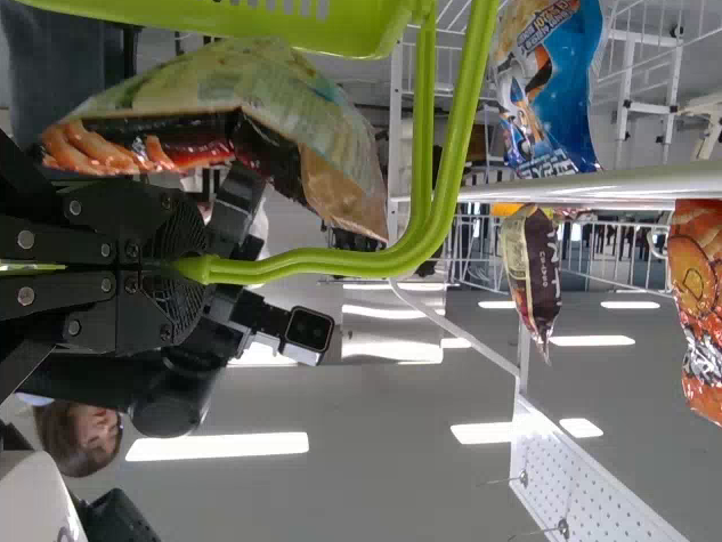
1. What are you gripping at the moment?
I'm gripping the green handle of a basket.
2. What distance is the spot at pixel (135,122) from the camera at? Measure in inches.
7.3in
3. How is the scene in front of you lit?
It is brightly lit, with glowing white rectangular ceiling lights in view.
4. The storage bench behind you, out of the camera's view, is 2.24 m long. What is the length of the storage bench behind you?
The storage bench is 2.24 m long.
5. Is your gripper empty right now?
No, the gripper is closed on something.
